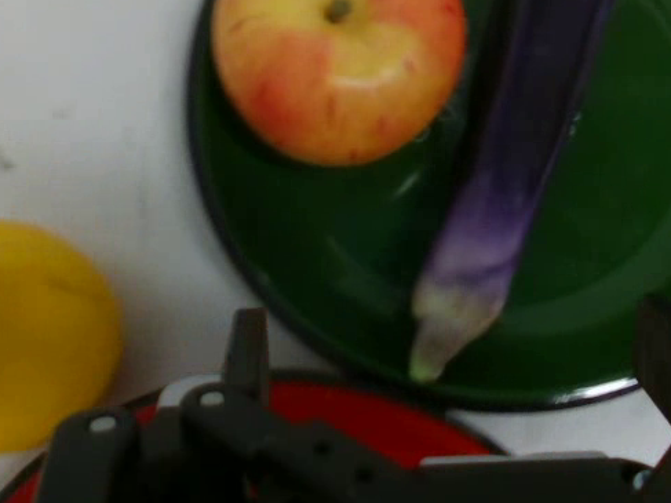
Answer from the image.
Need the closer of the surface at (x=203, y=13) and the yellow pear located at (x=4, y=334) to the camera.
That would be the yellow pear located at (x=4, y=334).
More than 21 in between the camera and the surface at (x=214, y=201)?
No
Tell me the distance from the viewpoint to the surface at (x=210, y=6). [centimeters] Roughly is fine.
The camera is 30 cm from the surface at (x=210, y=6).
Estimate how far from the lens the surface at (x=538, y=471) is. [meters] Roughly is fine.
0.12 m or so.
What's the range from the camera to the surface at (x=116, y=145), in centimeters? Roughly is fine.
Estimated at 32 cm.
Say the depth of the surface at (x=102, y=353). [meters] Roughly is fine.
Looks like 0.27 m.
